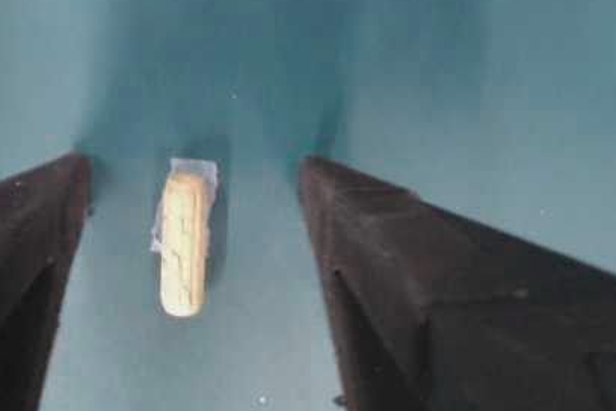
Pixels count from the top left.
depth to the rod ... 7.2 inches
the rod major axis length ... 1.2 inches
